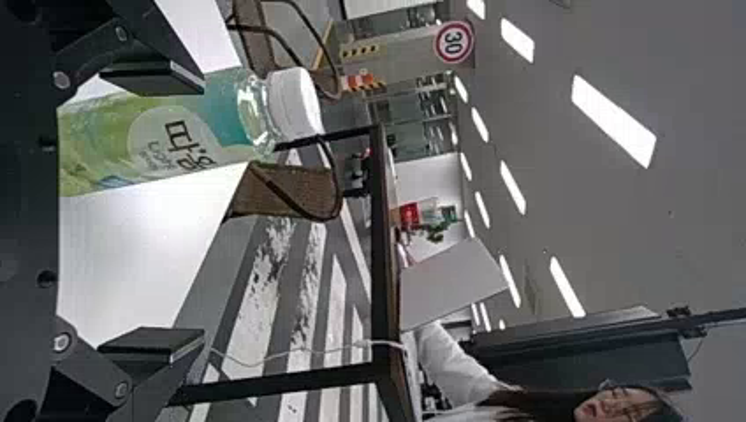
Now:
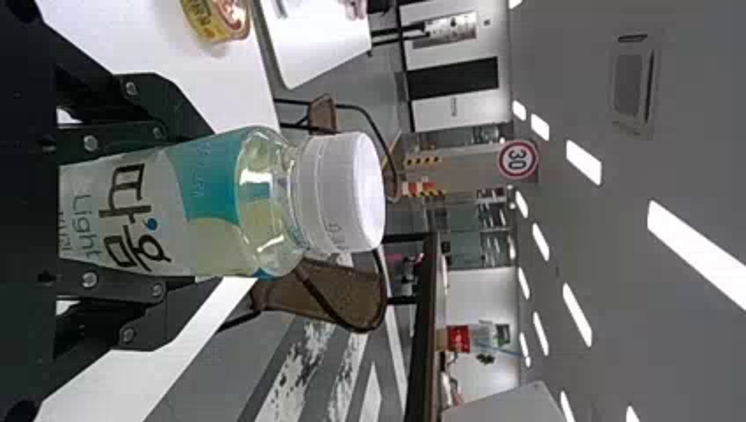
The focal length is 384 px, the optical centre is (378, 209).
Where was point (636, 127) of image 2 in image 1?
[564, 2]
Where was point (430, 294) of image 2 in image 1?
[381, 184]
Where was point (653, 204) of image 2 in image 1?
[576, 78]
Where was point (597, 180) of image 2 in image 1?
[530, 58]
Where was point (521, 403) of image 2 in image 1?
[462, 254]
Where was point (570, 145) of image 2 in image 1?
[505, 23]
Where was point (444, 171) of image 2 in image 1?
[382, 61]
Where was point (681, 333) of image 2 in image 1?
[595, 191]
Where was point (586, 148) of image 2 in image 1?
[520, 26]
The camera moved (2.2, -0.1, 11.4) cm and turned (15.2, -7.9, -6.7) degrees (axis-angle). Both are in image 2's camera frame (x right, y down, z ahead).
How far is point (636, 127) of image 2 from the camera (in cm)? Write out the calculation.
In image 1: (564, 2)
Lens distortion: small
Without the rotation = (564, 2) rotated by (-15.2, 7.9, 6.7) degrees = (630, 133)
Shift in x = 630 − 636 = -6 px, too small to triangulate
Estimated depth ≈ 331.9 cm
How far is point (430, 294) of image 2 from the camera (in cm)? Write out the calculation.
In image 1: (381, 184)
Lens distortion: small
Without the rotation = (381, 184) rotated by (-15.2, 7.9, 6.7) degrees = (432, 291)
Shift in y = 291 − 294 = -3 px, too small to triangulate
Estimated depth ≈ 115.6 cm
